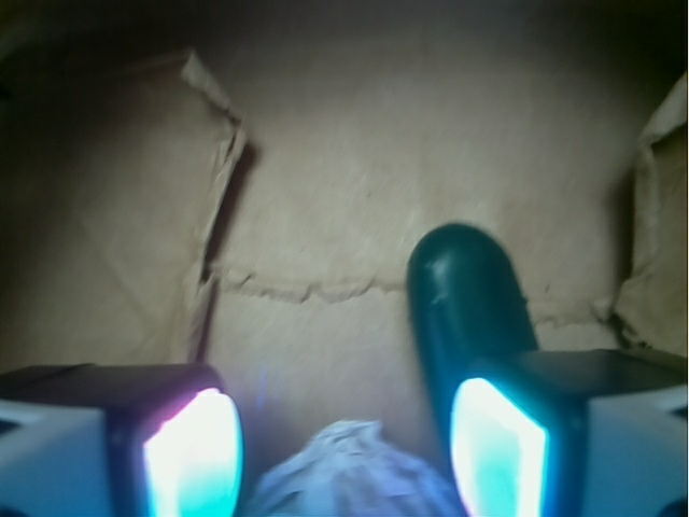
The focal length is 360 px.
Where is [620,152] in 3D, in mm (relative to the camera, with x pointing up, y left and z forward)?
(29, -76, 85)

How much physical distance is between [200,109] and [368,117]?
0.152 ft

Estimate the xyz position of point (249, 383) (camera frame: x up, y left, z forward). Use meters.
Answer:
(-0.029, 0.019, 0.086)

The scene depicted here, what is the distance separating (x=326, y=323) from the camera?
88 mm

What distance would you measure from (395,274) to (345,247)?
0.048 feet

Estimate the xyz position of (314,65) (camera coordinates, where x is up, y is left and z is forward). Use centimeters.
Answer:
(5.7, 0.4, 10.0)

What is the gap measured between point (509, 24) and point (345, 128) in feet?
0.18

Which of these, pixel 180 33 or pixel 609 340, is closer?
pixel 609 340

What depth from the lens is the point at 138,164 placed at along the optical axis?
3.87 inches

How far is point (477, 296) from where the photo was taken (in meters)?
0.07

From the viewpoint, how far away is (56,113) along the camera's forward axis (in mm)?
105

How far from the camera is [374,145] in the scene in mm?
95

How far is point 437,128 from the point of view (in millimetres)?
94

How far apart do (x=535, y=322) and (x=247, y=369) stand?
71mm

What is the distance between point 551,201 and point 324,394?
0.243ft

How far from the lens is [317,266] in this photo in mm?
91

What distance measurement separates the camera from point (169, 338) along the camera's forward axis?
0.286ft

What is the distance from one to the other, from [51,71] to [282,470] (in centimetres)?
13.6

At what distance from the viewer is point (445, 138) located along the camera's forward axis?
0.306 feet
